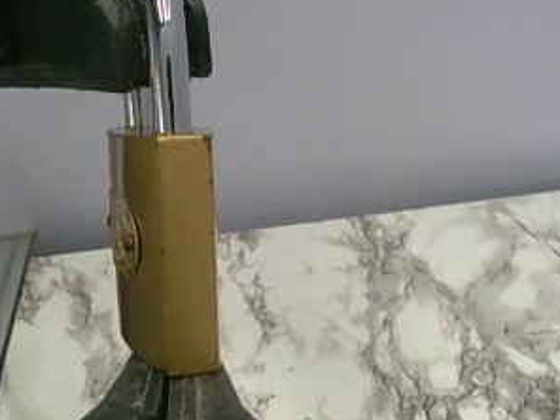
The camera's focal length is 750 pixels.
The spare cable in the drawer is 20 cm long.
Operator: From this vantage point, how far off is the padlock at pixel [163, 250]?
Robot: 124 millimetres
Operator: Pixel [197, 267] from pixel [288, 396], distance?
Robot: 452 millimetres
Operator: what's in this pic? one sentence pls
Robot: A brass padlock with a shiny metal shackle sits between dark gripper parts, with a white and grey marbled surface and a plain pale wall behind it.
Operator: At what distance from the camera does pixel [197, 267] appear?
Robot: 126 millimetres
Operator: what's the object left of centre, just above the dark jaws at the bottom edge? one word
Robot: Padlock
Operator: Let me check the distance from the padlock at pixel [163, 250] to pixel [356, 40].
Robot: 637 millimetres
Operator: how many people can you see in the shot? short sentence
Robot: There are no people in view.
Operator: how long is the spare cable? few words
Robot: 20 cm long
